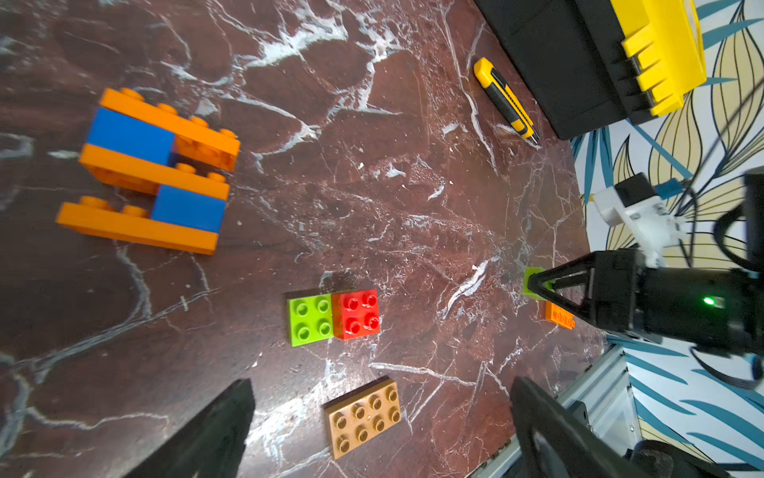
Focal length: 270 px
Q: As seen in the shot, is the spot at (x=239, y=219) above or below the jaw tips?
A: Above.
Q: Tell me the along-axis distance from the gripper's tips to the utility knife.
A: 0.370 metres.
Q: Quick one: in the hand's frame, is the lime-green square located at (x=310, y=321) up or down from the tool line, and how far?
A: Down 0.055 metres.
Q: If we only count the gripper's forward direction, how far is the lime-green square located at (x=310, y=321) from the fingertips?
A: 0.091 metres.
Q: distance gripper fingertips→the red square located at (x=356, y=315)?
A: 0.109 metres.
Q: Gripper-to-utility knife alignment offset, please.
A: Right 0.186 metres, up 0.082 metres.
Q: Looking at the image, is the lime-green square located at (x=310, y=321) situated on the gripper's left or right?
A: Left.
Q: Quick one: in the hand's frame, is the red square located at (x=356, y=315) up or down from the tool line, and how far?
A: Down 0.053 metres.
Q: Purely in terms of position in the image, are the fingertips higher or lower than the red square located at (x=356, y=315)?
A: Lower.
